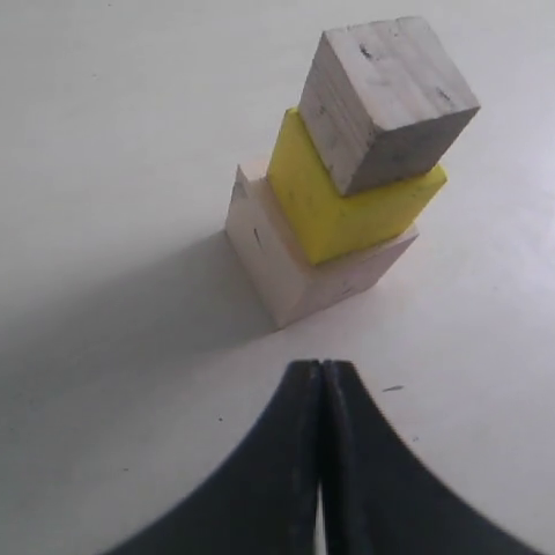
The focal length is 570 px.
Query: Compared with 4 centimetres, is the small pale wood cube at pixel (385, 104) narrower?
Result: No.
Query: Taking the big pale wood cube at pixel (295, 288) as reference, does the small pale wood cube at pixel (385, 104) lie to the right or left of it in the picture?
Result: Right.
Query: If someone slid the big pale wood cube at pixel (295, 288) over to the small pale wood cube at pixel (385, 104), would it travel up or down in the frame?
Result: Up.
